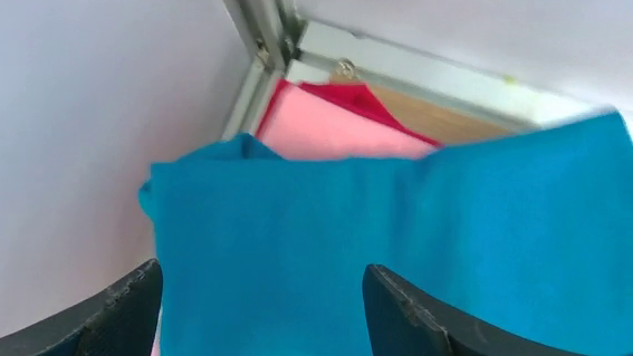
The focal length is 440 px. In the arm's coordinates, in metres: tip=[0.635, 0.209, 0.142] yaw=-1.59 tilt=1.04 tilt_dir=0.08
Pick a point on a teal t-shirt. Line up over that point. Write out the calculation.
Teal t-shirt: pixel (276, 285)
Spot straight below the gripper: (281, 276)
Offset right in the image: about -0.002 m
Offset up in the image: about -0.004 m
Image right, in the arm's axes = (cos(yaw), sin(yaw)) = (cos(-1.59), sin(-1.59)) = (-0.019, -1.000)
Image up, in the arm's axes = (-sin(yaw), cos(yaw)) = (1.000, -0.019)
Move = offset right * image right + offset up * image up = -0.002 * (-0.019, -1.000) + (-0.004) * (1.000, -0.019) = (-0.004, 0.002) m
New position = tip + move = (0.635, 0.209) + (-0.004, 0.002) = (0.631, 0.211) m
Length of the move = sqrt((-0.004)^2 + 0.002^2) = 0.004 m
Lined up to begin with (within 0.02 m)? 0.004 < 0.02, so yes
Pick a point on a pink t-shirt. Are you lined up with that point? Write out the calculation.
Pink t-shirt: pixel (332, 137)
Spot straight below the gripper: (281, 276)
Offset right in the image: about 0.022 m
Offset up in the image: about 0.069 m
Image right, in the arm's axes = (cos(yaw), sin(yaw)) = (cos(-1.59), sin(-1.59)) = (-0.019, -1.000)
Image up, in the arm's axes = (-sin(yaw), cos(yaw)) = (1.000, -0.019)
Move = offset right * image right + offset up * image up = 0.022 * (-0.019, -1.000) + 0.069 * (1.000, -0.019) = (0.069, -0.023) m
New position = tip + move = (0.635, 0.209) + (0.069, -0.023) = (0.704, 0.186) m
Length of the move = sqrt(0.069^2 + (-0.023)^2) = 0.073 m
Lined up (within 0.02 m)? 0.073 >= 0.02, so no
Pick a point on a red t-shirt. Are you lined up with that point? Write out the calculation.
Red t-shirt: pixel (357, 99)
Spot straight below the gripper: (281, 276)
Offset right in the image: about 0.036 m
Offset up in the image: about 0.099 m
Image right, in the arm's axes = (cos(yaw), sin(yaw)) = (cos(-1.59), sin(-1.59)) = (-0.019, -1.000)
Image up, in the arm's axes = (-sin(yaw), cos(yaw)) = (1.000, -0.019)
Move = offset right * image right + offset up * image up = 0.036 * (-0.019, -1.000) + 0.099 * (1.000, -0.019) = (0.098, -0.038) m
New position = tip + move = (0.635, 0.209) + (0.098, -0.038) = (0.733, 0.171) m
Length of the move = sqrt(0.098^2 + (-0.038)^2) = 0.105 m
Lined up (within 0.02 m)? 0.105 >= 0.02, so no
